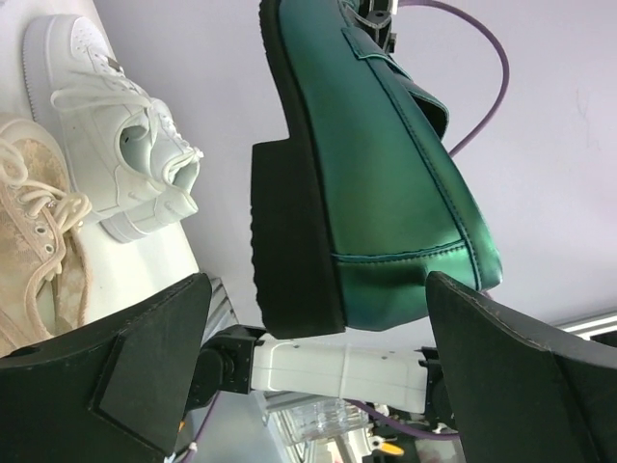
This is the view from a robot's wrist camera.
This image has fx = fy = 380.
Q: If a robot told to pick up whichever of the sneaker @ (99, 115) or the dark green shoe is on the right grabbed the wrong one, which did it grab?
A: The sneaker
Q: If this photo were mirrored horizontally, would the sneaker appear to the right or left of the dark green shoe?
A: Right
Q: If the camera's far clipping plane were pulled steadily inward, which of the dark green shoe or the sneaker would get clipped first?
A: The sneaker
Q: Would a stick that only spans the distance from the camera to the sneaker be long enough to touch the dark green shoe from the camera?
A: Yes
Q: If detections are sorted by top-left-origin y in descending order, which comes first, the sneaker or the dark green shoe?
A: The dark green shoe
